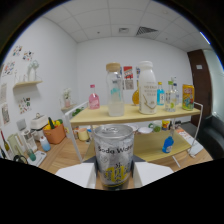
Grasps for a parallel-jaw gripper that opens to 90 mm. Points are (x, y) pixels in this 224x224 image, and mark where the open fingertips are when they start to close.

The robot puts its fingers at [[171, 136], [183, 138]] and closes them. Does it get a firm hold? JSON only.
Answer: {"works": false, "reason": "finger_hits_object"}

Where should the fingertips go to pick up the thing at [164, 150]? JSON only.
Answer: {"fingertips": [[164, 137], [176, 136]]}

